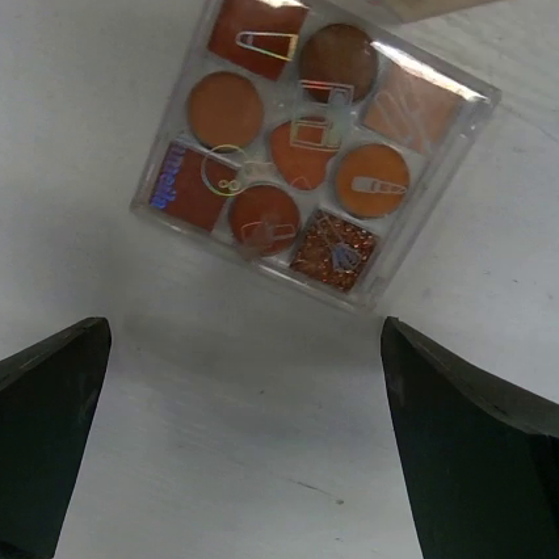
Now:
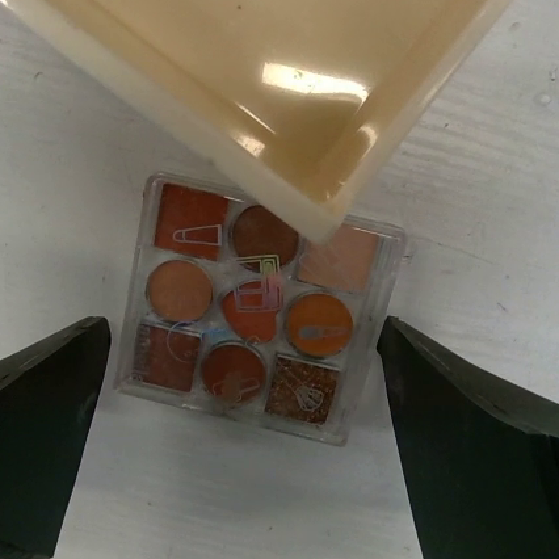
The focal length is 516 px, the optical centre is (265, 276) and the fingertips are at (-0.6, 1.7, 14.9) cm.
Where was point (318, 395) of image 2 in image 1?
[355, 256]
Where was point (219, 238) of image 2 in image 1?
[291, 51]
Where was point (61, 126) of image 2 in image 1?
out of view
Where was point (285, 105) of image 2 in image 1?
out of view
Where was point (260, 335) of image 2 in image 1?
[308, 177]
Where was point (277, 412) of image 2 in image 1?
[302, 271]
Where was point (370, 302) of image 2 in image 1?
[431, 169]
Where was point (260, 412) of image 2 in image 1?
[284, 267]
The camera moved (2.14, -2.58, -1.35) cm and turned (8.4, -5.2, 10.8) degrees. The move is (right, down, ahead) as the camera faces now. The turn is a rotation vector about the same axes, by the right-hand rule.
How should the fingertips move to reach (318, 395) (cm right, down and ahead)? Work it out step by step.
Same point in image 1: (355, 256)
Lens distortion: small
With the camera's turn undone = (355, 256) rotated by (-8.4, 5.2, -10.8) degrees = (406, 310)
Shift in x = 406 - 318 = 88 px
Pixels from centre = 406 - 265 = 141 px
Depth = (focal length * move right - pixels from centre * move ahead) / shift = (516 * 2.14 - 141 * (-1.35)) / 88 = (1104.24 - (-190.35)) / 88 = 1294.59 / 88 = 14.7 cm
Right of the camera = (x - centre x) * depth / focal length = (318 - 265) * 14.7 / 516 = 1.5 cm
Down from the camera = (y - centre y) * depth / focal length = (395 - 276) * 14.7 / 516 = 3.4 cm
Offset = (right, down, depth) - fingertips = (1.5, 3.4, 14.7) - (-0.6, 1.7, 14.9) = (2.1, 1.7, -0.2) cm
Between the fingers? maybe
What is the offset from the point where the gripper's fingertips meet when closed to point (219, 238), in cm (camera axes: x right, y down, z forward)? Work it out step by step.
Same point in image 1: (291, 51)
Lens distortion: small
With the camera's turn undone = (291, 51) rotated by (-8.4, 5.2, -10.8) degrees = (302, 130)
Shift in y = 130 - 238 = -108 px
Pixels from centre = 130 - 276 = -146 px
Depth = (focal length * move down - pixels from centre * move ahead) / shift = (516 * (-2.58) - (-146) * (-1.35)) / (-108) = (-1331.28 - 197.1) / (-108) = -1528.38 / (-108) = 14.2 cm
Right of the camera = (x - centre x) * depth / focal length = (219 - 265) * 14.2 / 516 = -1.3 cm
Down from the camera = (y - centre y) * depth / focal length = (238 - 276) * 14.2 / 516 = -1.0 cm
Offset = (right, down, depth) - fingertips = (-1.3, -1.0, 14.2) - (-0.6, 1.7, 14.9) = (-0.7, -2.7, -0.7) cm
Between the fingers? no
